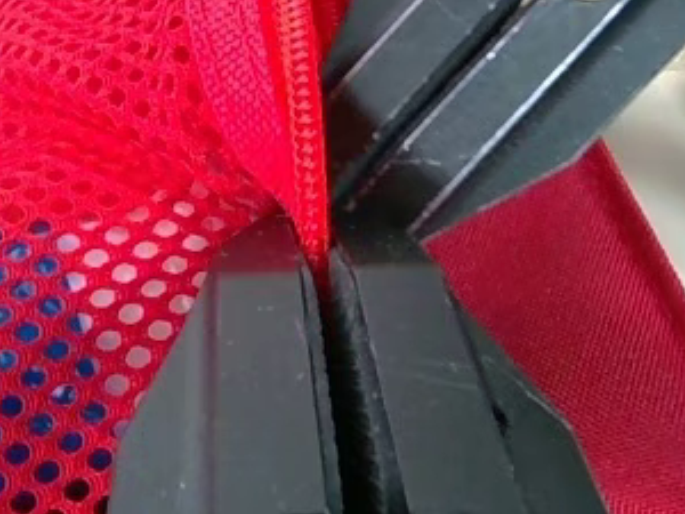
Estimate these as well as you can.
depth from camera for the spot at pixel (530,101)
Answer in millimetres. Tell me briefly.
The estimated depth of the spot at pixel (530,101) from the camera is 103 mm.
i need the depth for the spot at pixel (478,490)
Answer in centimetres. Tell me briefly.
Measured from the camera, the spot at pixel (478,490) is 6.2 cm away.
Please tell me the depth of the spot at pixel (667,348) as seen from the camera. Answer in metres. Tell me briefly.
Along the camera's viewing axis, the spot at pixel (667,348) is 0.135 m out.
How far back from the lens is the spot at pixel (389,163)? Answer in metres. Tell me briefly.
Seen from the camera, the spot at pixel (389,163) lies at a depth of 0.102 m.
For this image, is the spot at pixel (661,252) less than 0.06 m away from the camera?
No.
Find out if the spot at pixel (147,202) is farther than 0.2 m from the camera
No.
